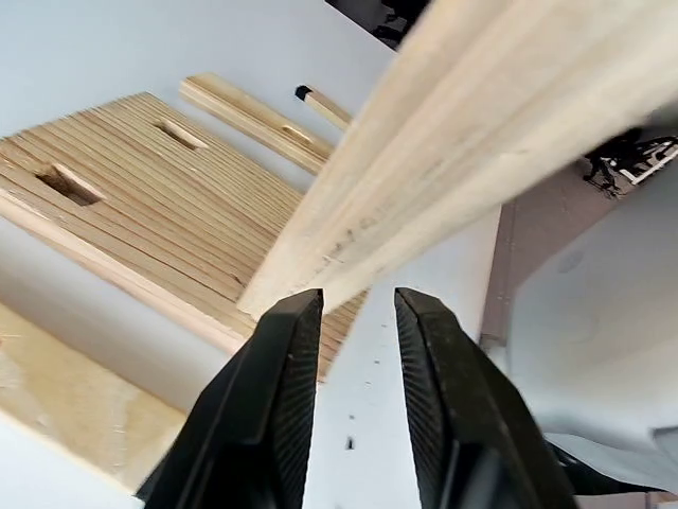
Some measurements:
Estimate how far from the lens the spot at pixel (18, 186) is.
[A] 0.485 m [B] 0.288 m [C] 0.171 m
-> C
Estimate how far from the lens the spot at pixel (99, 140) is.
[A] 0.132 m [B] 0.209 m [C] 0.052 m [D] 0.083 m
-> B
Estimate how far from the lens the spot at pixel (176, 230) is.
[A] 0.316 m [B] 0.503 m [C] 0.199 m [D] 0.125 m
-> C
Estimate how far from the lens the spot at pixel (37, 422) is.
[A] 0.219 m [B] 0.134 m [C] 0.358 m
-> B
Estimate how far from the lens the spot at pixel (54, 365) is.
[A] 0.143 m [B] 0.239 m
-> A
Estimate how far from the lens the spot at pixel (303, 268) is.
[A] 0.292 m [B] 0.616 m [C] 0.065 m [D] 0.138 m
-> D
